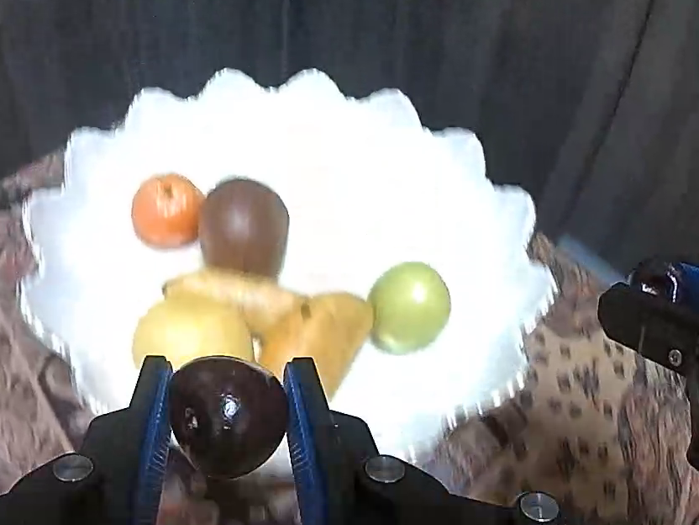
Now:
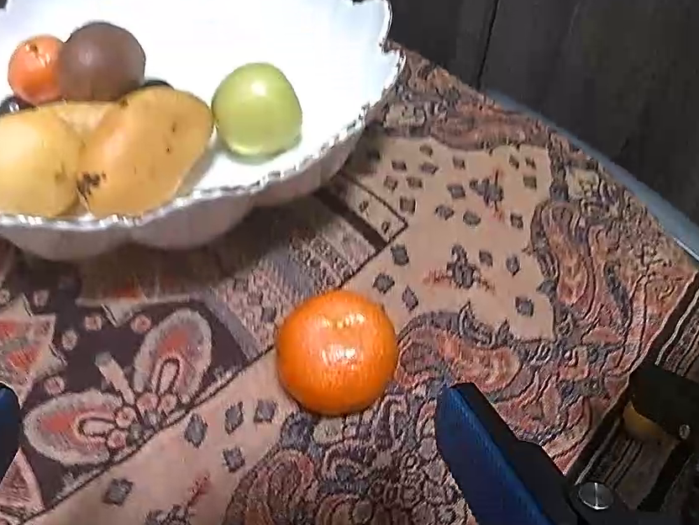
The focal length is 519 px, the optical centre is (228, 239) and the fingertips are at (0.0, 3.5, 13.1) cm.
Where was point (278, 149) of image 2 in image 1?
[425, 341]
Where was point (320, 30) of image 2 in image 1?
[461, 211]
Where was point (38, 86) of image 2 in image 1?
[168, 230]
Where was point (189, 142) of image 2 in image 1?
[355, 343]
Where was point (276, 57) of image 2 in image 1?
[422, 241]
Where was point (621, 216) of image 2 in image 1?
[683, 399]
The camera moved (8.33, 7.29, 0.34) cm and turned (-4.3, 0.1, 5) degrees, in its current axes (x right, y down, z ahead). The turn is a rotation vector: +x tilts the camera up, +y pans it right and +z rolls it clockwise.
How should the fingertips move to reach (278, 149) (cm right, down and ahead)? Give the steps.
Match in image 1: (425, 341)
Lens distortion: too large to triangulate
Depth by eye ≈ 25.9 cm
Right of the camera = (x - centre x) · depth / focal length = (278 - 228) · 25.9 / 519 = 2.5 cm
Down from the camera = (y - centre y) · depth / focal length = (149 - 239) · 25.9 / 519 = -4.5 cm
Offset = (right, down, depth) - fingertips = (2.5, -4.5, 25.9) - (0.0, 3.5, 13.1) = (2.5, -8.0, 12.8) cm
Between the fingers? no
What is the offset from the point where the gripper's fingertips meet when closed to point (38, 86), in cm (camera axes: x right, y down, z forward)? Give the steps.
Match in image 1: (168, 230)
Lens distortion: too large to triangulate
Depth by eye ≈ 30.4 cm
Right of the camera ≈ -12.1 cm
Down from the camera ≈ -9.7 cm
Offset = (right, down, depth) - fingertips = (-12.1, -9.7, 30.4) - (0.0, 3.5, 13.1) = (-12.1, -13.2, 17.3) cm
Between the fingers? no
